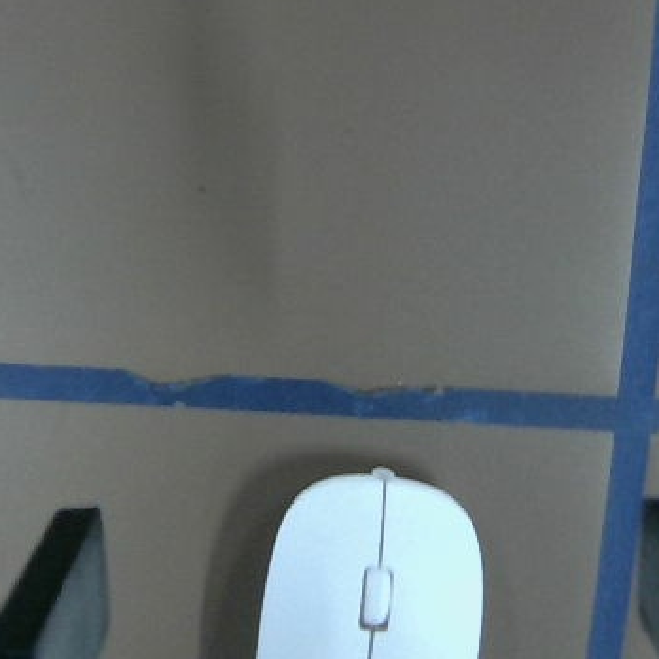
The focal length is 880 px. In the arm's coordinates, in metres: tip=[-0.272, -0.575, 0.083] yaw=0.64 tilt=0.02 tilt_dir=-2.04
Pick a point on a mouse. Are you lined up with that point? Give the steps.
Mouse: pixel (375, 567)
Where the gripper would land: (350, 389)
Error right in the image ≈ 0.005 m
Error up in the image ≈ -0.041 m
Image right, in the arm's axes = (cos(yaw), sin(yaw)) = (cos(0.64), sin(0.64)) = (0.802, 0.597)
Image up, in the arm's axes = (-sin(yaw), cos(yaw)) = (-0.597, 0.802)
Move = error right × image right + error up × image up = 0.005 × (0.802, 0.597) + (-0.041) × (-0.597, 0.802) = (0.028, -0.030) m
Target = tip + move = (-0.272, -0.575) + (0.028, -0.030) = (-0.244, -0.605) m
Length of the move = √(0.028² + (-0.030)²) = 0.041 m
Lined up (within 0.02 m)? 0.041 ≥ 0.02, so no
